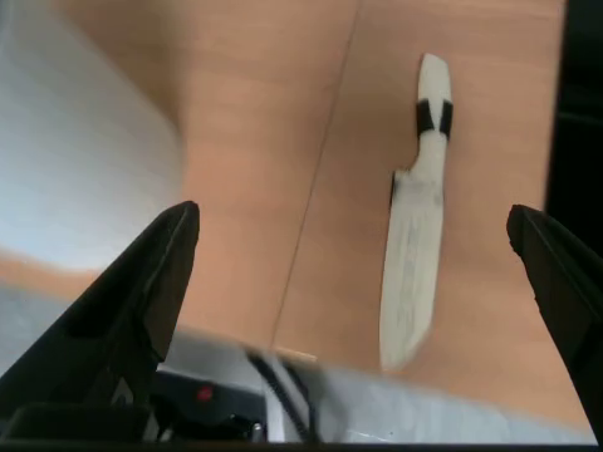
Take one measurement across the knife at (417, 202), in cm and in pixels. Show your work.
Actual size ≈ 28.3 cm
Edges: (399, 367), (434, 55)
Apparent size = √((434 − 399)² + (367 − 55)²) = 314 px
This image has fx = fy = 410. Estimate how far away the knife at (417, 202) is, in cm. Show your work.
Depth = focal length × actual size ÷ apparent size = 410 × 28.3 ÷ 314 = 37.0 cm
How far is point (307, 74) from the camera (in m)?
0.409
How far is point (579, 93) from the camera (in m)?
0.387
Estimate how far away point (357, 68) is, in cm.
40.7
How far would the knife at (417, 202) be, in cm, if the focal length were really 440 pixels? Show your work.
Depth = focal length × actual size ÷ apparent size = 440 × 28.3 ÷ 314 = 39.7 cm
